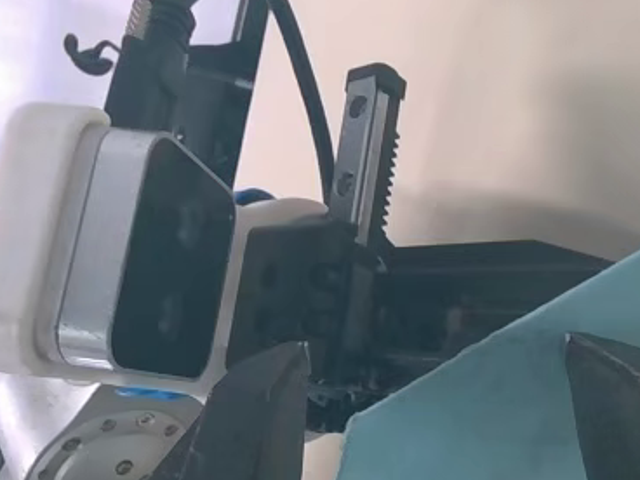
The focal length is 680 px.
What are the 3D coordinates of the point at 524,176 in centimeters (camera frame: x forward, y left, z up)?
(21.7, -6.6, 2.0)

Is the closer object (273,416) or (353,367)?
(273,416)

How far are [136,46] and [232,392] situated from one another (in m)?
0.090

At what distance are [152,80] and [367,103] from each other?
5.5 centimetres

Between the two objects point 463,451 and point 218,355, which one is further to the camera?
point 218,355

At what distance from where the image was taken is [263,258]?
0.150 m

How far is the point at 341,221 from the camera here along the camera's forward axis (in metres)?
0.158

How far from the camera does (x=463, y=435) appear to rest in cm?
10.7

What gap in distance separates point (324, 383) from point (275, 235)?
3.4 cm

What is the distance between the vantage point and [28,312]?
10.7 centimetres

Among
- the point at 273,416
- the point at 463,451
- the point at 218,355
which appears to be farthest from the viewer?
the point at 218,355

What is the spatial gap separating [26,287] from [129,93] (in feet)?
0.162

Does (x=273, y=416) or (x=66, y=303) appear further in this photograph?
(x=66, y=303)

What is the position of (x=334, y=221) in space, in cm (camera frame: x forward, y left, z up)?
(15.6, -0.4, 0.4)

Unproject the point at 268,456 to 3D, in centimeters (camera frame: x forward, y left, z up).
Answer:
(6.9, 0.5, -2.2)

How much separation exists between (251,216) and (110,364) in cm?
5.9

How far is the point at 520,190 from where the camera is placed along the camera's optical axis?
0.218m

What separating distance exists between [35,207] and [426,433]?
0.234 feet

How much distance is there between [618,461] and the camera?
2.96 inches

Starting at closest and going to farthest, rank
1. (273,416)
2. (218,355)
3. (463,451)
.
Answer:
(273,416) → (463,451) → (218,355)

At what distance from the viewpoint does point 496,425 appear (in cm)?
10.5

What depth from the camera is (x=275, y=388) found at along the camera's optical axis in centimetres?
7.6

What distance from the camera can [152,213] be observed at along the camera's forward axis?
11.5 cm
